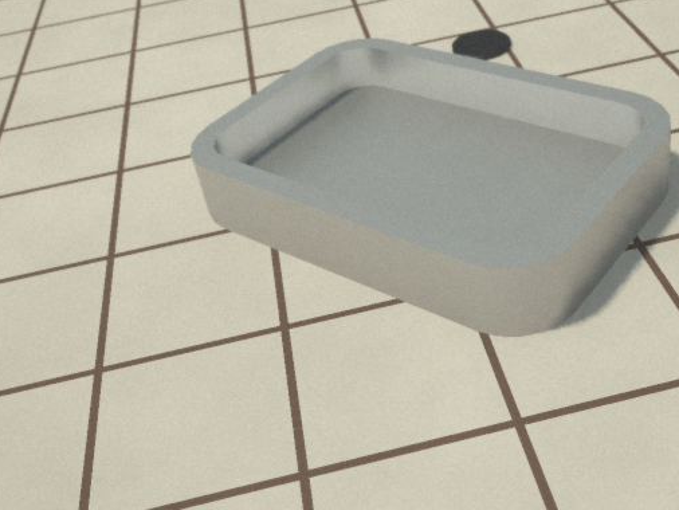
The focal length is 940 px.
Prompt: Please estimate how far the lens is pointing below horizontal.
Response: 38°

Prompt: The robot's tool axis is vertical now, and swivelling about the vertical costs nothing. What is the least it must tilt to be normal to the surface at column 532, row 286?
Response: 90°

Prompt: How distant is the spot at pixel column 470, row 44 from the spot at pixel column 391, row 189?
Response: 10.2 centimetres

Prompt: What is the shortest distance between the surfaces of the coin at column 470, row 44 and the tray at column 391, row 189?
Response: 3.1 centimetres

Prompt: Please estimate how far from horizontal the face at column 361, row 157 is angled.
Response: 0°

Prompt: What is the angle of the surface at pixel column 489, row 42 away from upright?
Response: 90°

